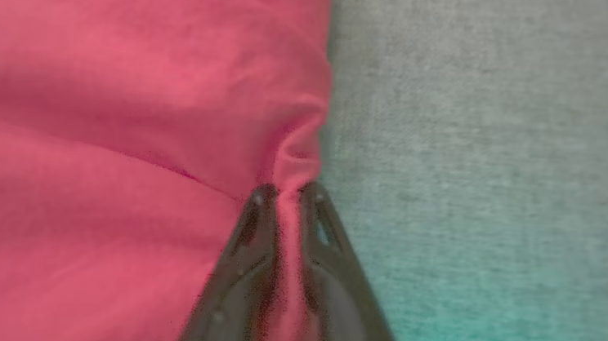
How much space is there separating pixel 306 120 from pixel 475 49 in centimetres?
6.8

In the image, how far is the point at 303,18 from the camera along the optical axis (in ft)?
0.345

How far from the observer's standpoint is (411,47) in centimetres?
13.2

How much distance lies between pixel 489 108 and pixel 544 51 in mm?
30

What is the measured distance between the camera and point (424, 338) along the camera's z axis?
9.6 centimetres

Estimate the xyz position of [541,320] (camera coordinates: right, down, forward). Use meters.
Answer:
(0.055, 0.035, 0.095)

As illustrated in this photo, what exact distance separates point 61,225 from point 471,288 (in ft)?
0.326

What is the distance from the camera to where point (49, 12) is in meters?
0.097

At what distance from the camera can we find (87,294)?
0.089 meters

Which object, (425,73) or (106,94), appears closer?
(106,94)

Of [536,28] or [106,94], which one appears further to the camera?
[536,28]

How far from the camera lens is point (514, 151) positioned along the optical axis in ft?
0.373

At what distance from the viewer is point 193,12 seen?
93mm

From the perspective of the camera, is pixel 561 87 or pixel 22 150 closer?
pixel 22 150

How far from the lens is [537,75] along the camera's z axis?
12.5 cm

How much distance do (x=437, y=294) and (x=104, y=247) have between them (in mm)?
81

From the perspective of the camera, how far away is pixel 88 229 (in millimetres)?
93

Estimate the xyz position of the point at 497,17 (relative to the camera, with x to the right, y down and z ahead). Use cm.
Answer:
(6.4, -5.1, 13.6)

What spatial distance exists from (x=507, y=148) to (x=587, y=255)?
0.033m

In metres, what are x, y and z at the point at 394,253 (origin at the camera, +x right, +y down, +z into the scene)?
(0.023, 0.021, 0.104)

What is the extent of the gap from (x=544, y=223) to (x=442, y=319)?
0.120 ft
